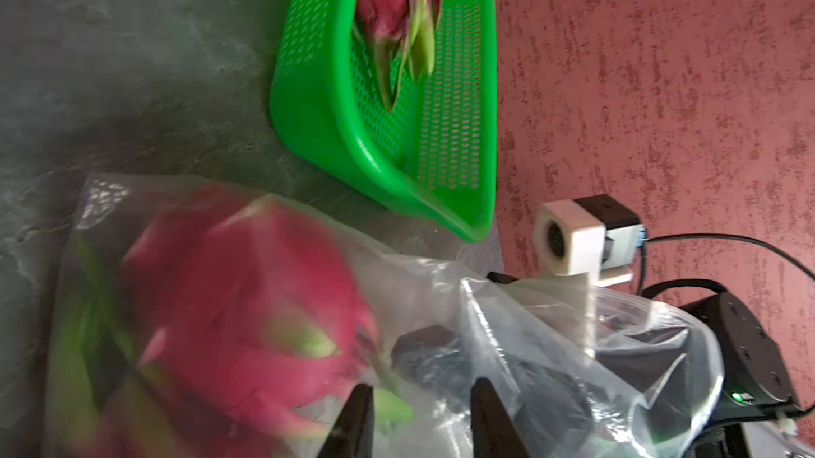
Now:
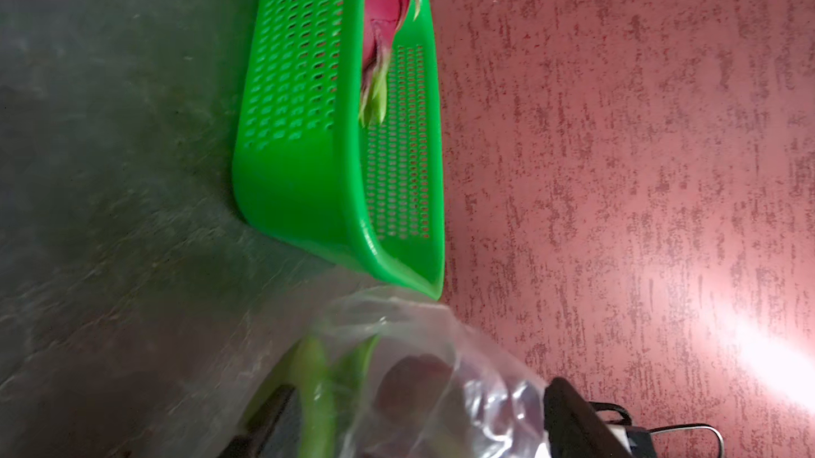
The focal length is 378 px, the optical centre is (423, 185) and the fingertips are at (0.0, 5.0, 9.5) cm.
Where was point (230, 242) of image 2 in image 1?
[268, 160]
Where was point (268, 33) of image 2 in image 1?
out of view
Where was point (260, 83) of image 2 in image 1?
[290, 24]
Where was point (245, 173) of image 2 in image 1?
[276, 100]
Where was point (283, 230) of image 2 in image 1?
[309, 150]
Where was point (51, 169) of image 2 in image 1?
[112, 70]
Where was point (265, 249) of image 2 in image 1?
[306, 175]
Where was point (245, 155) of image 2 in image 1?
[277, 84]
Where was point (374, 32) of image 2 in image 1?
out of view
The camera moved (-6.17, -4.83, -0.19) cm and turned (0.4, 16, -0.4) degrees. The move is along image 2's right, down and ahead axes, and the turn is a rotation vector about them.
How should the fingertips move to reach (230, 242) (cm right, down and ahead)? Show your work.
Same point in image 1: (268, 160)
Lens distortion: small
With the camera's turn undone = (268, 160) rotated by (-0.4, -16, 0.4) degrees = (125, 157)
Disparity in x = 125 - 230 = -105 px
Pixels from centre = 125 - 423 = -298 px
Depth = (focal length * move right - pixels from centre * move ahead) / disparity = (378 * (-6.17) - (-298) * (-0.19)) / (-105) = (-2332.26 - 56.62) / (-105) = -2388.88 / (-105) = 22.8 cm
Right of the camera ≈ -11.7 cm
Down from the camera ≈ 3.2 cm
From the fingertips = (right, down, depth) - fingertips = (-11.7, 3.2, 22.8) - (0.0, 5.0, 9.5) = (-11.7, -1.8, 13.3) cm
Between the fingers? no
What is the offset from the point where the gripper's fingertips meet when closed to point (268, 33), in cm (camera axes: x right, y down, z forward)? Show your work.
Same point in image 1: out of view, so can't triangulate
Estimated depth ≈ 24.8 cm
Right of the camera ≈ -10.2 cm
Down from the camera ≈ -9.4 cm
From the fingertips = (right, down, depth) - fingertips = (-10.2, -9.4, 24.8) - (0.0, 5.0, 9.5) = (-10.2, -14.4, 15.3) cm
Between the fingers? no
